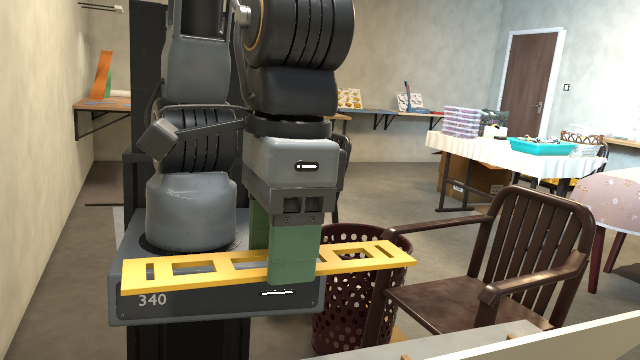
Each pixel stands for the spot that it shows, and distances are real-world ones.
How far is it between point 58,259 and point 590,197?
3143mm

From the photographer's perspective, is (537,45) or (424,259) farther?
(537,45)

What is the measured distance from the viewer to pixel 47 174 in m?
2.54

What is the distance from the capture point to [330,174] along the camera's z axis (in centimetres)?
32.6

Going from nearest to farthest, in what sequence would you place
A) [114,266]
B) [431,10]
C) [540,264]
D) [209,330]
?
[114,266] → [209,330] → [540,264] → [431,10]

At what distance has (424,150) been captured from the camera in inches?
269.15

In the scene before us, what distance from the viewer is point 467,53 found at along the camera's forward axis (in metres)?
6.70

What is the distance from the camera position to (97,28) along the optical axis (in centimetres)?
481.4

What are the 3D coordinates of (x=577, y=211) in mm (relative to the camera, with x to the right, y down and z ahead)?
(843, 103, 1431)

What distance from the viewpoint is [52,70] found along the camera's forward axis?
8.938 ft

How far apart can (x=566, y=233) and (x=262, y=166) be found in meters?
1.44

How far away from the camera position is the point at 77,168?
3.77 metres

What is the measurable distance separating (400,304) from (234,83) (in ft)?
3.30

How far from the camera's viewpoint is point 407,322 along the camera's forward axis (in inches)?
85.98

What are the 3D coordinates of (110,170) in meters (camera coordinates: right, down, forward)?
(-2.260, -0.102, 4.715)

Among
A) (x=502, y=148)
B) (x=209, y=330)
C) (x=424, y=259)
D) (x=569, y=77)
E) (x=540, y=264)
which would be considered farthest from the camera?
(x=569, y=77)

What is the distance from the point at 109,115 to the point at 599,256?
16.198 feet

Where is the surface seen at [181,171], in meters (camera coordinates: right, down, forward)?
(-0.206, -0.013, 0.649)

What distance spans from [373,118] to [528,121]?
7.158ft

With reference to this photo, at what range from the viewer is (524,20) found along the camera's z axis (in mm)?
6364

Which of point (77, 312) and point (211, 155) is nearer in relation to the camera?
point (211, 155)

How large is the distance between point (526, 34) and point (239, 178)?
6.50m
